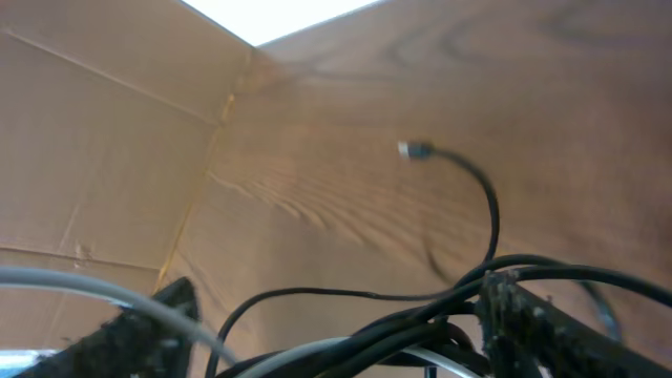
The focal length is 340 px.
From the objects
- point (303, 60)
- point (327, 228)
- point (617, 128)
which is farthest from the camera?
point (303, 60)

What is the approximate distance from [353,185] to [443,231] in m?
0.143

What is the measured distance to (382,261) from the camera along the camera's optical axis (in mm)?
361

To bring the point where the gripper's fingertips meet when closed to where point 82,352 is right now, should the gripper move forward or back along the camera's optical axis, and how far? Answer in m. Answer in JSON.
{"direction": "back", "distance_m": 0.034}

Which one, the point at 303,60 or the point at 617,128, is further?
the point at 303,60

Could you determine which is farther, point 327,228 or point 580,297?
point 327,228

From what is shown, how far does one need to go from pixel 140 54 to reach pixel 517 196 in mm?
778

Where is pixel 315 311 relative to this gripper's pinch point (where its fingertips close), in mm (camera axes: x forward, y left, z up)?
(316, 21, -115)

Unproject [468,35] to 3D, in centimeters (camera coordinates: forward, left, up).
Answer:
(37.1, -14.9, 16.7)

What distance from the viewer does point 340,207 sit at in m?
0.435

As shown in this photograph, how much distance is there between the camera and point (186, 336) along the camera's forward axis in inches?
3.69

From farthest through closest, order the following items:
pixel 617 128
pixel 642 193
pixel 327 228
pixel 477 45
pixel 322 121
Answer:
pixel 322 121
pixel 327 228
pixel 477 45
pixel 617 128
pixel 642 193

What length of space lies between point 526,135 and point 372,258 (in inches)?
7.54

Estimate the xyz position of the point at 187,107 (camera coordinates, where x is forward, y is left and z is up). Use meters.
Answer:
(0.804, 0.344, 0.189)

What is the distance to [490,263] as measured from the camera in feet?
0.904

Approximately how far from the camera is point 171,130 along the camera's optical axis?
792mm

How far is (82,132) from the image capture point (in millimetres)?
689

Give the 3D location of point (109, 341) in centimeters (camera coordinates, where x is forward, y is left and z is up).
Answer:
(6.4, 4.2, -2.9)

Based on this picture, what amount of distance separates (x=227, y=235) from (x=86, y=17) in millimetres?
511

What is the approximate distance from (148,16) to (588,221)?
0.845m

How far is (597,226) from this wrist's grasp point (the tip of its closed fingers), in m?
0.232

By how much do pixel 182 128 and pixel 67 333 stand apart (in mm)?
517

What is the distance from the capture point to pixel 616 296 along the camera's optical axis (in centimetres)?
21.6

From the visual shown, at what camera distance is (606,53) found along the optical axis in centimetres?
26.5

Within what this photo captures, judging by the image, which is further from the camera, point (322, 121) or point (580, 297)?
point (322, 121)

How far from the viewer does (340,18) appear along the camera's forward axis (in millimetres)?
589

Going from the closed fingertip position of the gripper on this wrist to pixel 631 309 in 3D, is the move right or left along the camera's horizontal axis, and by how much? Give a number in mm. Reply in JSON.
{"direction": "right", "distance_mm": 186}
